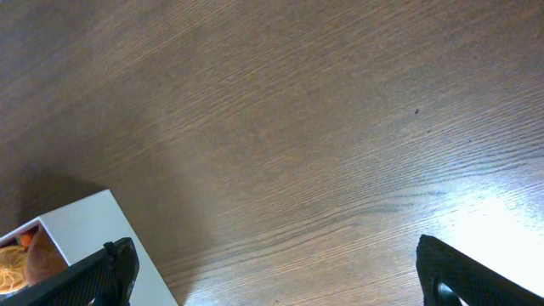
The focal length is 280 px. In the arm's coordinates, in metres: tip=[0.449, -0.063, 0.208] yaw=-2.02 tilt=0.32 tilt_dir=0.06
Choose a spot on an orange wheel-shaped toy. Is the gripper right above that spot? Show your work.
Orange wheel-shaped toy: pixel (15, 284)
Spot straight below the gripper: (302, 155)
Gap right in the picture ≈ -0.322 m
Gap up in the picture ≈ -0.150 m
Picture right, in the arm's axes = (cos(yaw), sin(yaw)) = (cos(-2.02), sin(-2.02)) = (-0.434, -0.901)
Picture up, in the arm's axes = (-sin(yaw), cos(yaw)) = (0.901, -0.434)
Move = gap right × picture right + gap up × picture up = -0.322 × (-0.434, -0.901) + (-0.150) × (0.901, -0.434) = (0.005, 0.355) m
Target = tip + move = (0.449, -0.063) + (0.005, 0.355) = (0.454, 0.292) m
Distance to move = √(0.005² + 0.355²) = 0.355 m
Lined up (within 0.02 m)? 0.355 ≥ 0.02, so no
